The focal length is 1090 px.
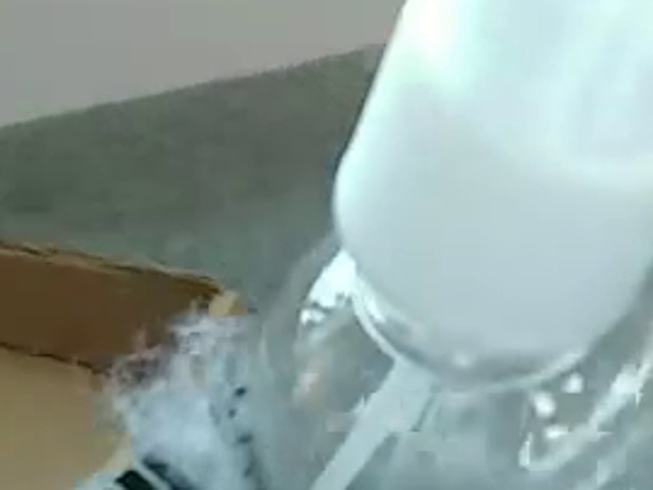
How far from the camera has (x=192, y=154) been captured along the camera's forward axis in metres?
0.437

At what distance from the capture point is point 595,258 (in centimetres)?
8.2

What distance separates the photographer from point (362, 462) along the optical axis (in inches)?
4.06

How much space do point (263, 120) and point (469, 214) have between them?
1.236ft

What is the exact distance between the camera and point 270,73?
0.485 metres

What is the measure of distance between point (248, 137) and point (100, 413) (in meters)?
0.158

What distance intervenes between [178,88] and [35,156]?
0.071m

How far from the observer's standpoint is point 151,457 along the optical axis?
11.2 centimetres

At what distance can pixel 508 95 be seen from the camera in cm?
7.5

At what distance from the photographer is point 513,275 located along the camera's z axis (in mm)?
84

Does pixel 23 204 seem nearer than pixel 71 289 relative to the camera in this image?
No

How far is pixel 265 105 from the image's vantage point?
0.462m

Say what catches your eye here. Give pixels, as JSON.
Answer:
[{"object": "clear round bottle", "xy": [591, 93]}]

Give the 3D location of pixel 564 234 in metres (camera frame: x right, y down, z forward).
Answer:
(0.017, -0.001, 0.080)

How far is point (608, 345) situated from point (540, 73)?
3.4 cm

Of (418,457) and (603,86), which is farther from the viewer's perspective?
(418,457)

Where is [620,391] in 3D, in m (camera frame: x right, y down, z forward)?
(0.026, 0.013, 0.099)

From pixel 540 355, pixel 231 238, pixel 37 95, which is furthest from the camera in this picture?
pixel 37 95
